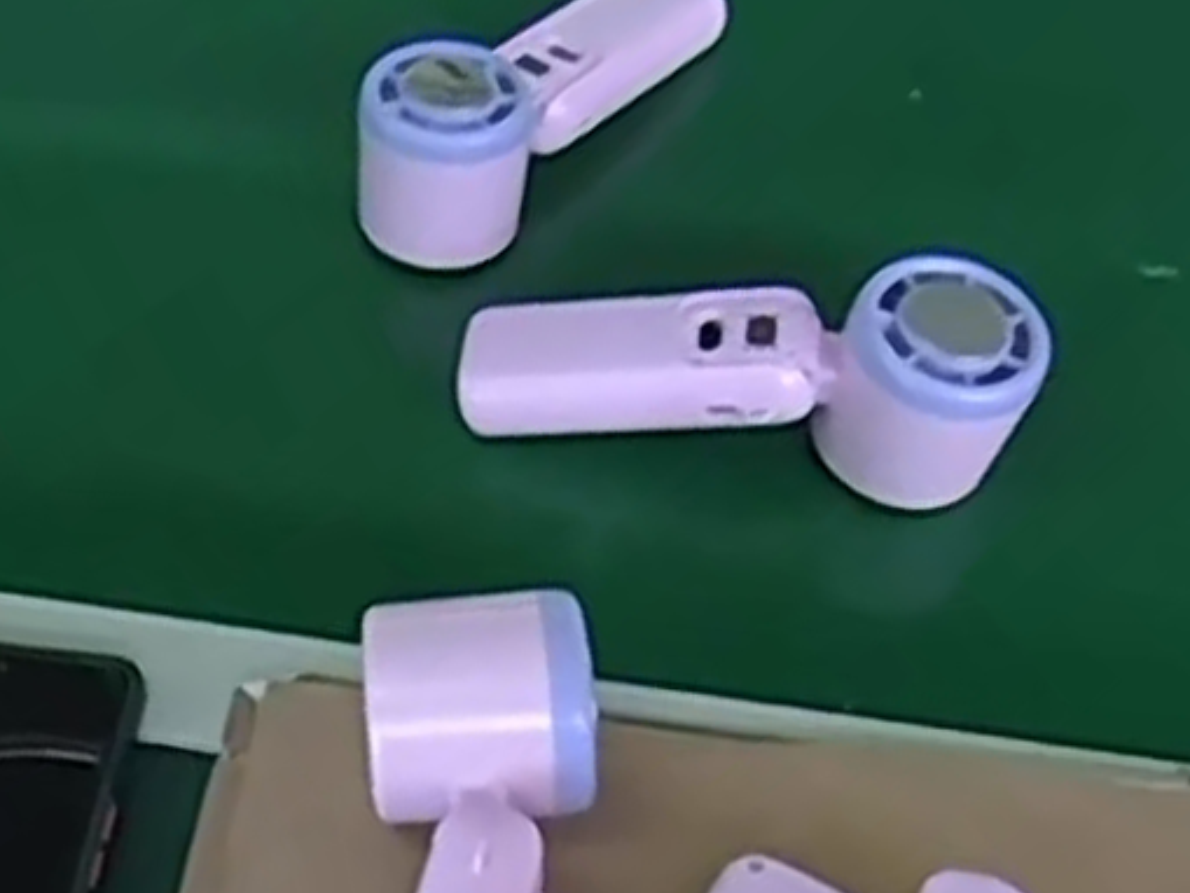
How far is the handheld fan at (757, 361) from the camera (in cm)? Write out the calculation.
Endpoints: (457, 380), (1045, 380)
True size: about 17.6 cm
Size in pixels = 1045 - 457 = 588 px
Focal length: about 1730 px
Distance from the camera = focal length * true size / size in pixels = 1730 * 17.6 / 588 = 51.8 cm
